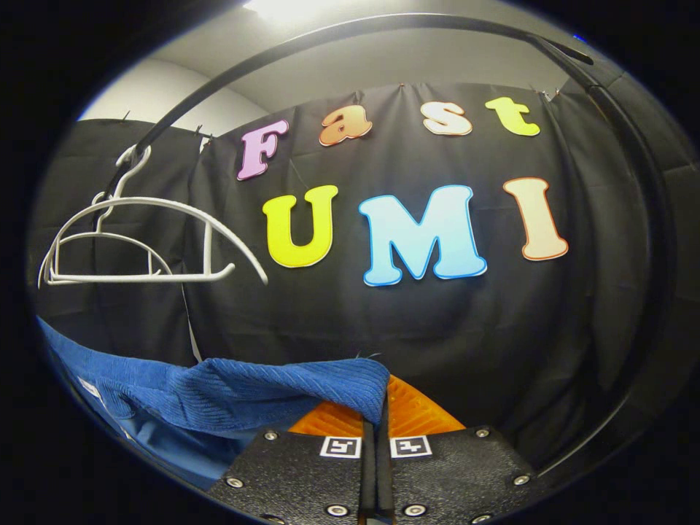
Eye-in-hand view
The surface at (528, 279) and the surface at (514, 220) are 0.200 meters apart.
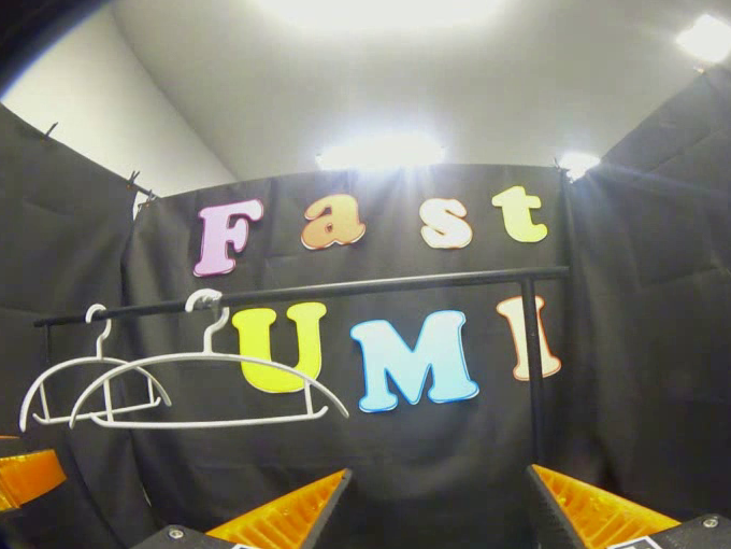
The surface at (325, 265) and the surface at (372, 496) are 0.860 meters apart.
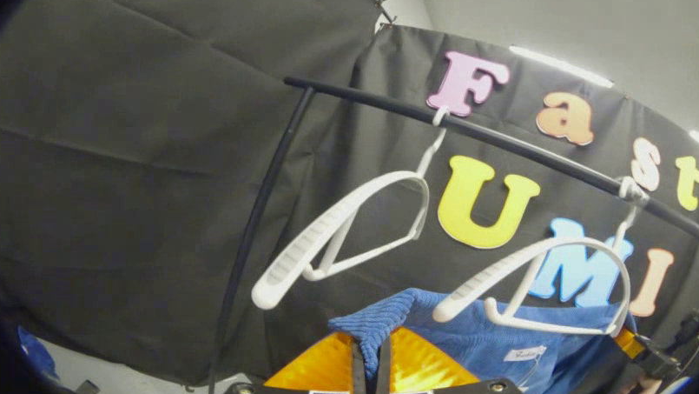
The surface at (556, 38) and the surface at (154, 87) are 3.612 meters apart.
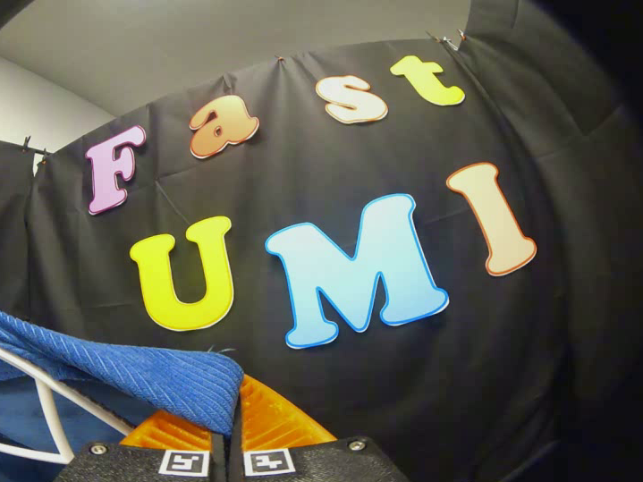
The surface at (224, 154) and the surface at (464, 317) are 0.781 meters apart.
